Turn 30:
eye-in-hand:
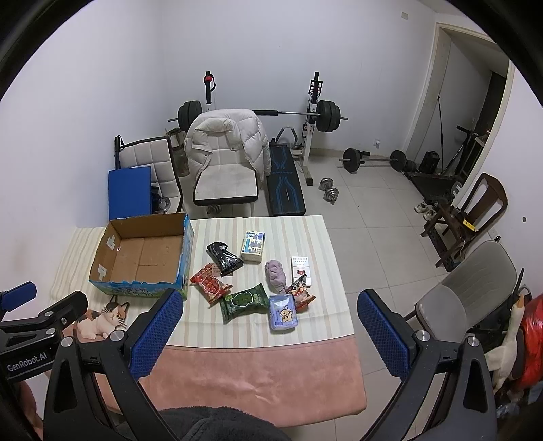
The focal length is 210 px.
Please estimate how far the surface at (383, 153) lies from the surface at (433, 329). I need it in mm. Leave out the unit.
2416

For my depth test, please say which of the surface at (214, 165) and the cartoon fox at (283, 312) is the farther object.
surface at (214, 165)

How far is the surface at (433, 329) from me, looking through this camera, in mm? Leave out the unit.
749

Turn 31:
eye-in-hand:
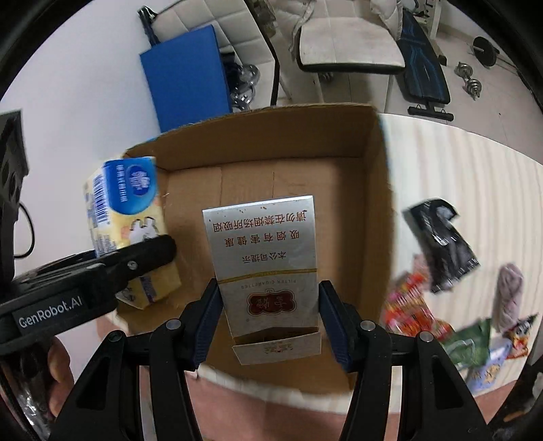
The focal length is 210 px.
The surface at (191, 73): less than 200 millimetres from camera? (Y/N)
N

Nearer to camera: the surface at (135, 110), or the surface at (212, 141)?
surface at (212, 141)

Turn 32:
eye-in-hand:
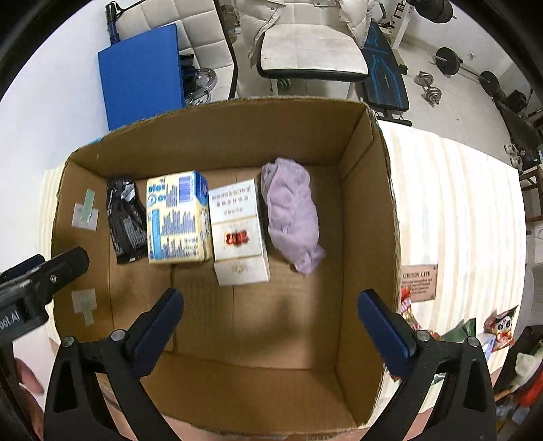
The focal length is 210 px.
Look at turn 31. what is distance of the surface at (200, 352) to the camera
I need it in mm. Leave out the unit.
69

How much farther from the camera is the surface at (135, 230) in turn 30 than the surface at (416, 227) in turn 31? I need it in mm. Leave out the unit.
444

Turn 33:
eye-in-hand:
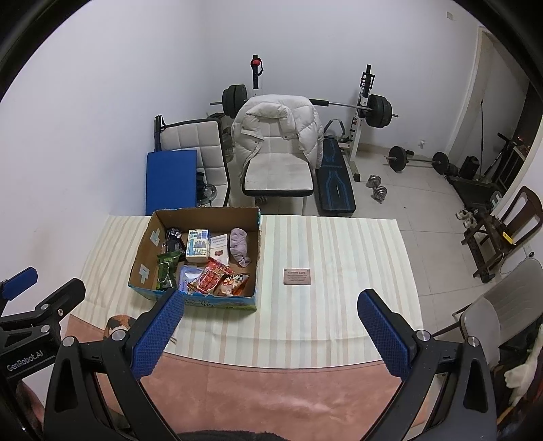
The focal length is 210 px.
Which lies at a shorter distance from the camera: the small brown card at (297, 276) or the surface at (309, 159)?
small brown card at (297, 276)

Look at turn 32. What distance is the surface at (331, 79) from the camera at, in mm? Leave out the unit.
611

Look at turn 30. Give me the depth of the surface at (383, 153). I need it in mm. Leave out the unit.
2434

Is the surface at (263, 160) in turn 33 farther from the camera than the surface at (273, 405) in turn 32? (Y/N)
Y

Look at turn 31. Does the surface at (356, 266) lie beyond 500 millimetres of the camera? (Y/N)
N

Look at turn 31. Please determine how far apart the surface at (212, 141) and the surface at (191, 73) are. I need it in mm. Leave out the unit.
559

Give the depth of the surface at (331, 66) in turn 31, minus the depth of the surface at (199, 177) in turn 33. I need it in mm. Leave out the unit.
-589

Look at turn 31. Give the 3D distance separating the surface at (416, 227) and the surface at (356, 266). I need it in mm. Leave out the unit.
96

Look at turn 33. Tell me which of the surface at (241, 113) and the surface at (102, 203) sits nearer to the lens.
surface at (102, 203)

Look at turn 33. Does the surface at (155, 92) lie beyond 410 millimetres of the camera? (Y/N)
Y

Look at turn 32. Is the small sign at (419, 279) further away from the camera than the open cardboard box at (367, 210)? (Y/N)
Y

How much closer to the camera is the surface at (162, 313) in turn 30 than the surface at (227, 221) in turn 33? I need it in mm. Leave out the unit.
514

